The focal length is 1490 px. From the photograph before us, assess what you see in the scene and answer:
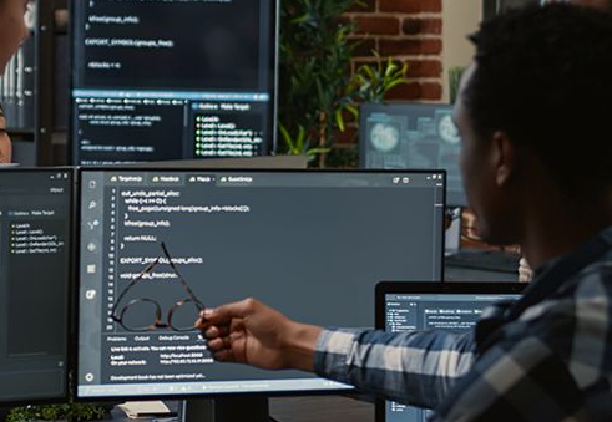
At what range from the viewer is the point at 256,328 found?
193cm

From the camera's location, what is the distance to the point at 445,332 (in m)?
1.88

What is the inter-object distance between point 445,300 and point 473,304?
0.13 feet

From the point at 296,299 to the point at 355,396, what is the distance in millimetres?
252

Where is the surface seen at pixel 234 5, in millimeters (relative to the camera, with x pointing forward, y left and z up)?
(4527, 217, 628)

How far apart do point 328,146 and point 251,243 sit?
3.77m

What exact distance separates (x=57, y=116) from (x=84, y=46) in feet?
1.25

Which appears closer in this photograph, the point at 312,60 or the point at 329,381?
the point at 329,381

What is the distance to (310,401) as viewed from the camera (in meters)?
2.51

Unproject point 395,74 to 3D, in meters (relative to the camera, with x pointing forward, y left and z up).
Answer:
(6.16, -0.37, 0.57)

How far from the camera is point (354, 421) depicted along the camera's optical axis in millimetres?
2368

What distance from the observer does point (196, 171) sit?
215cm

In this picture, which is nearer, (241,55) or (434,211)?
(434,211)

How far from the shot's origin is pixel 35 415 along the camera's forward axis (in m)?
2.16

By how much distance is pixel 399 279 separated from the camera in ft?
7.28

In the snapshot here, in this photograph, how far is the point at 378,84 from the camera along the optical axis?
6.02 metres

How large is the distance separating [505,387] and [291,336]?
752mm

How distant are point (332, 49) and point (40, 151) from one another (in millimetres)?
1507

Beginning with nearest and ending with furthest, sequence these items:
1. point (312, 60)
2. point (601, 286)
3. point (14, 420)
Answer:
point (601, 286), point (14, 420), point (312, 60)

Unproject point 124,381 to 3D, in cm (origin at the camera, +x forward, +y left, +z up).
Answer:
(213, 26, -24)

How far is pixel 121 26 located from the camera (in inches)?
176

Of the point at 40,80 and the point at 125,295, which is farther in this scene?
the point at 40,80

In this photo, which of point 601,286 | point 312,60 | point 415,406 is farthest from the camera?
point 312,60
